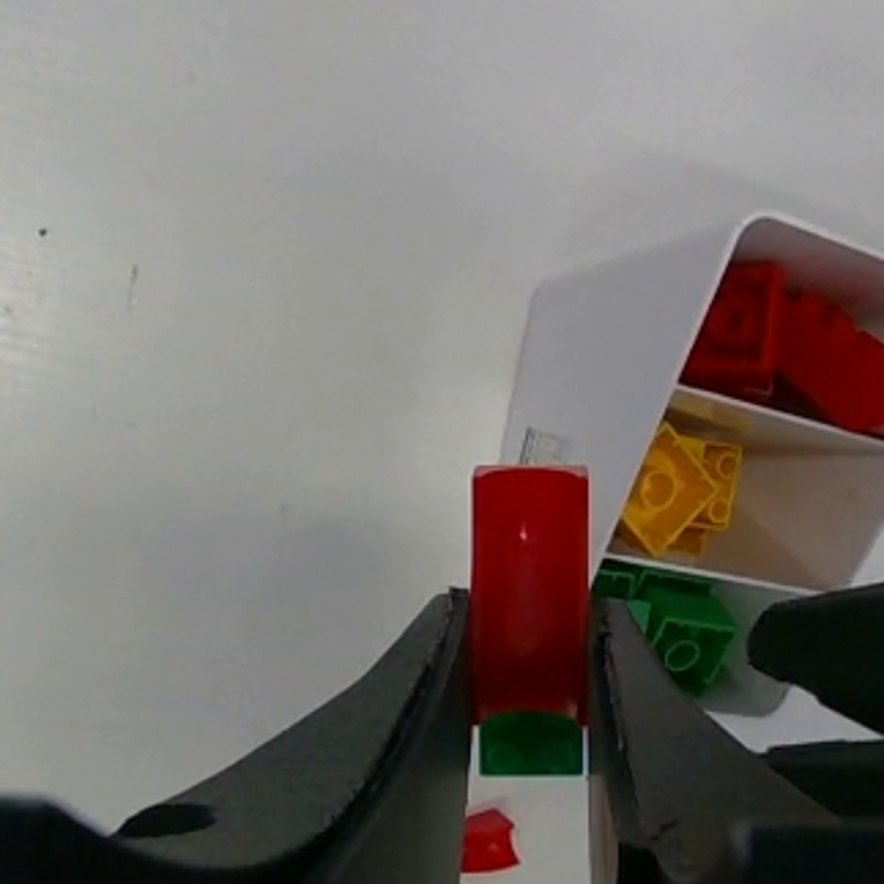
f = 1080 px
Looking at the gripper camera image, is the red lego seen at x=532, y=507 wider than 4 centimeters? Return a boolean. False
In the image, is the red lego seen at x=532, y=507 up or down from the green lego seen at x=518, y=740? Up
